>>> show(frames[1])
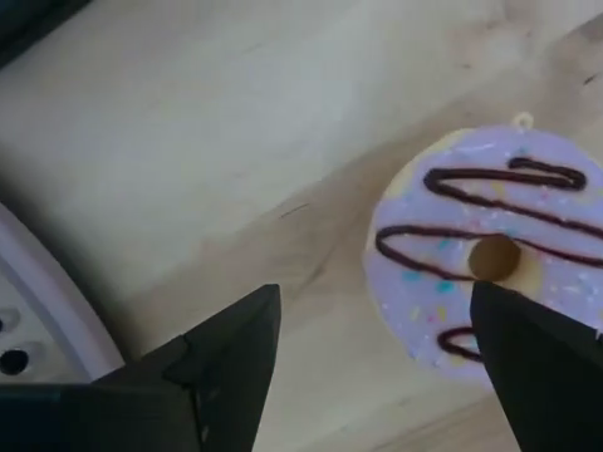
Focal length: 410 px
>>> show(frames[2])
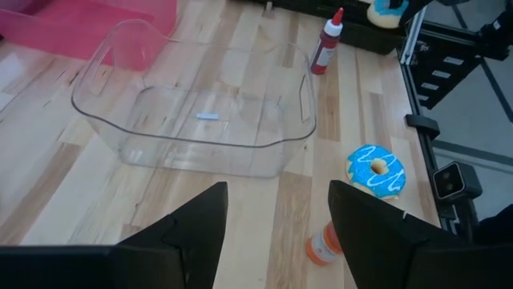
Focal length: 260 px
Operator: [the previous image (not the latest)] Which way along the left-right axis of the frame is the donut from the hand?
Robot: Right.
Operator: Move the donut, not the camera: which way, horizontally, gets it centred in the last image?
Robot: Left.
